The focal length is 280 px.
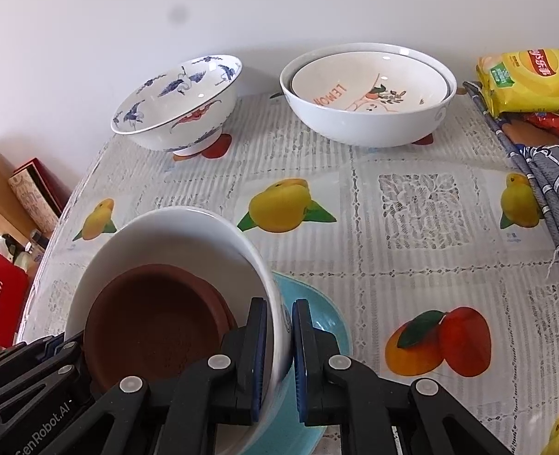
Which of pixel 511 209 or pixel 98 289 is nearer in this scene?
pixel 98 289

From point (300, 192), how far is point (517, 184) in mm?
230

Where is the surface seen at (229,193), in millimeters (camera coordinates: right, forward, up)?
(-51, 286, 34)

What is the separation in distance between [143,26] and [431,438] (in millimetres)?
510

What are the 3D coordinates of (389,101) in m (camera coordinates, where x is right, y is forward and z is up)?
(0.136, 0.312, 0.157)

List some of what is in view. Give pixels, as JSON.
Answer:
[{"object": "light blue plate", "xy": [319, 308]}]

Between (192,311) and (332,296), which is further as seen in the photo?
(332,296)

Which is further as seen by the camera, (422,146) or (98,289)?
(422,146)

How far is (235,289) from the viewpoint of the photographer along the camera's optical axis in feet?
0.418

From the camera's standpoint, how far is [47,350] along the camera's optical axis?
10.2cm

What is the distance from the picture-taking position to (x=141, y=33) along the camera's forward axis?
32.7 cm

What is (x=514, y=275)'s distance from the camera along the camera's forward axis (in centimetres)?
17.4

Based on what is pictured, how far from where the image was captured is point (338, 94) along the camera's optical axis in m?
0.336

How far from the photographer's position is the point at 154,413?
61 millimetres

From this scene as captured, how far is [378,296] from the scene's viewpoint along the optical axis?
0.197 meters

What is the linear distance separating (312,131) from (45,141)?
24.23 inches

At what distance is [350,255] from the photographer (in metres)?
0.222

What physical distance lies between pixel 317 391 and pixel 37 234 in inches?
27.52
